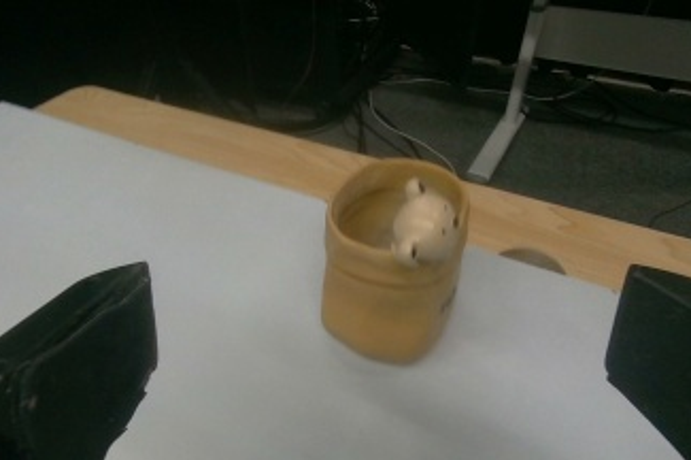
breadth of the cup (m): 0.063
